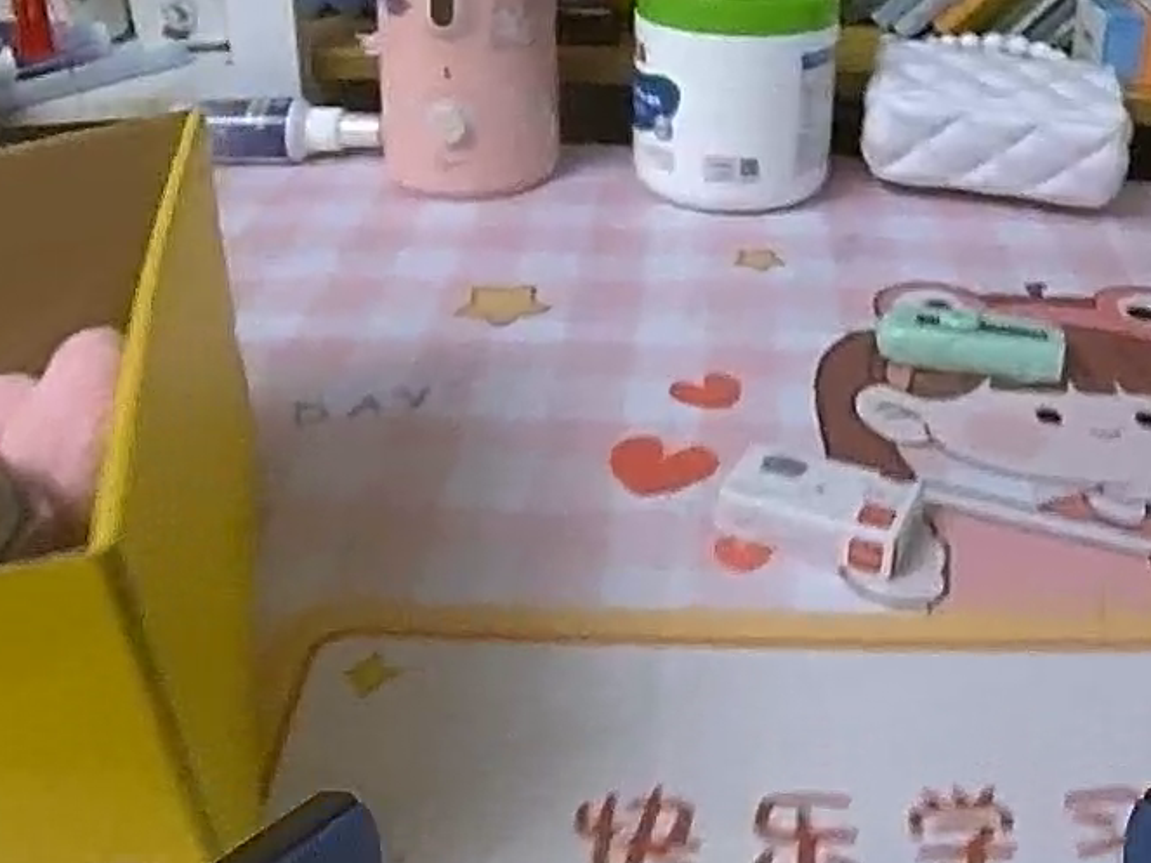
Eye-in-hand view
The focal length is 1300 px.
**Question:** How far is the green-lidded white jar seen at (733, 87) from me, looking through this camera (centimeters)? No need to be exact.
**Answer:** About 54 cm

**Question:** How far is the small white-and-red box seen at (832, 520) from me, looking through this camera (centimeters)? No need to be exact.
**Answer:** About 37 cm

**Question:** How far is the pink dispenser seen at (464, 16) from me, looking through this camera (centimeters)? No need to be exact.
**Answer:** About 53 cm

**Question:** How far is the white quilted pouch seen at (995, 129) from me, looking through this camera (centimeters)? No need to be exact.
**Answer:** About 57 cm

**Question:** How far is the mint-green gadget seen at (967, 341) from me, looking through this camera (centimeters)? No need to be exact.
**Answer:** About 46 cm

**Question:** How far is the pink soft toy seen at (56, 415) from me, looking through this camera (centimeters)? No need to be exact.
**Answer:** About 33 cm

